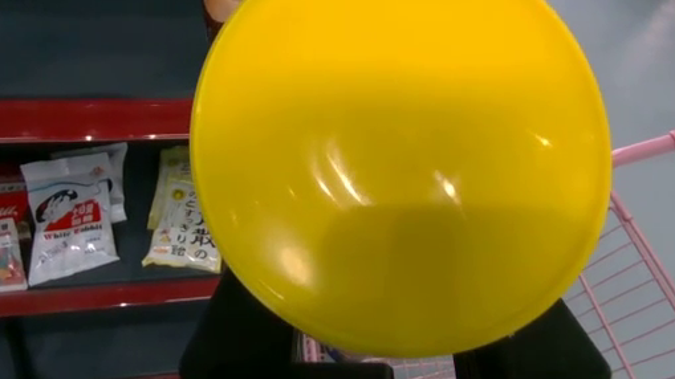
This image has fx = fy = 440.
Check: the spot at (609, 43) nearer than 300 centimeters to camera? Yes
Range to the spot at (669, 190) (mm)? 1630 millimeters
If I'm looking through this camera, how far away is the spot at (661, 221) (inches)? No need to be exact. 61 inches
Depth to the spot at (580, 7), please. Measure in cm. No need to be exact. 239 centimeters
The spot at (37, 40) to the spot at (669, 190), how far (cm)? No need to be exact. 194 centimeters
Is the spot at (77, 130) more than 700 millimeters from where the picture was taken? No
